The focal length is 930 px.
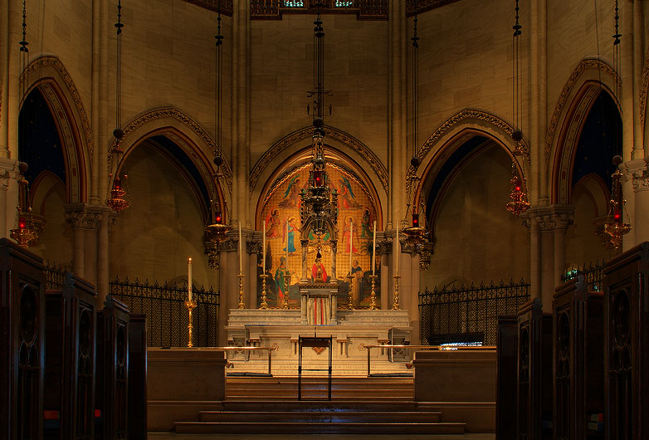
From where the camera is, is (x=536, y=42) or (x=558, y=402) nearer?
(x=558, y=402)

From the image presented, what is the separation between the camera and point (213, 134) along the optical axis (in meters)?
21.2

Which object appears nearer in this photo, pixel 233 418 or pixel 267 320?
pixel 233 418

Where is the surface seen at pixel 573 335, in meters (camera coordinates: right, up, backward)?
(1.56, -0.73, -5.81)

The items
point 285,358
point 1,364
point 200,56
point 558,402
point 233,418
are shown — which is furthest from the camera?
point 200,56

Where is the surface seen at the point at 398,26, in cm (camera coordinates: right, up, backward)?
(171, 443, -2144)

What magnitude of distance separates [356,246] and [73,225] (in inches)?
263

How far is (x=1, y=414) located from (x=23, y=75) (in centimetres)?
1253

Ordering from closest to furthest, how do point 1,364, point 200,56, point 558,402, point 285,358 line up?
1. point 1,364
2. point 558,402
3. point 285,358
4. point 200,56

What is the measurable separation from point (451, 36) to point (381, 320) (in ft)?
22.4

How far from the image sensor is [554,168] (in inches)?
744

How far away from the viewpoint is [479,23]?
67.1 ft

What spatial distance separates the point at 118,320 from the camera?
7131 millimetres

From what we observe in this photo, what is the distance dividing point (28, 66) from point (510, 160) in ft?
36.3

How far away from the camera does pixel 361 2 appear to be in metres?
21.9

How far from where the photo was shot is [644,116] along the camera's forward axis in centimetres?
1539

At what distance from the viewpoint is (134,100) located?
786 inches

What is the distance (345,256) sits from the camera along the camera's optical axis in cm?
2199

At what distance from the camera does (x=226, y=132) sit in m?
21.3

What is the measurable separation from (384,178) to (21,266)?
16.3 meters

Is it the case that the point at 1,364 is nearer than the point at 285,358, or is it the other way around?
the point at 1,364

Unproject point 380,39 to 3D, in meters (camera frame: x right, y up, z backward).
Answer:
(1.30, 4.20, -21.69)

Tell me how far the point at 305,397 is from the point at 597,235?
10535mm
